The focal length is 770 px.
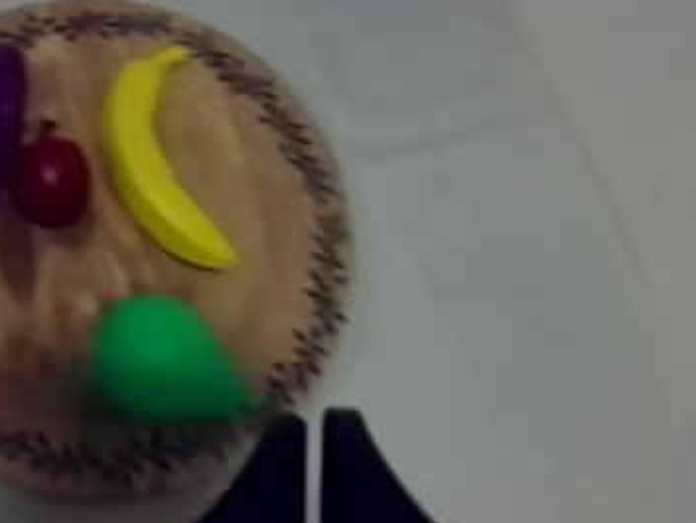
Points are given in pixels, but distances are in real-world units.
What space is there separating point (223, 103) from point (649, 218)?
0.341 m

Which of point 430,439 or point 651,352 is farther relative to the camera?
point 651,352

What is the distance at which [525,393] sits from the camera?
496 millimetres

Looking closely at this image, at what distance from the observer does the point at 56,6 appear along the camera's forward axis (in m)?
0.449

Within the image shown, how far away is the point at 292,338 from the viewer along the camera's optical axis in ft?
1.432

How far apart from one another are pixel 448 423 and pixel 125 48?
0.313 meters

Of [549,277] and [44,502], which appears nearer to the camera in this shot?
[44,502]

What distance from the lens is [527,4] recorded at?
0.615 metres

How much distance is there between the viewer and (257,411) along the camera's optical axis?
1.361 ft

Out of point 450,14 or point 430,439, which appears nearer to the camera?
point 430,439

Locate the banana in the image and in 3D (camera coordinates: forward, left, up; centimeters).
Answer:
(158,154), at (41.7, 10.5, 6.0)

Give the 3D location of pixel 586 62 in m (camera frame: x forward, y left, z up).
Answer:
(0.589, -0.194, 0.163)

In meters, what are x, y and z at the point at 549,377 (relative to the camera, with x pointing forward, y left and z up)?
(0.507, -0.137, -0.079)

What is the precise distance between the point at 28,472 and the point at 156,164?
0.180m

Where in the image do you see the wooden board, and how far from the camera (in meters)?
(6, 326), 0.387 meters

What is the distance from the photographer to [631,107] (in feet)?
1.873

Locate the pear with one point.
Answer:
(158,360)

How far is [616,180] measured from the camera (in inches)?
23.17

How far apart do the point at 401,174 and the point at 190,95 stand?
14.9 cm

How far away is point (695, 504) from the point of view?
0.524 metres

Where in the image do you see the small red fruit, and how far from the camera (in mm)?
(50, 178), 381 mm
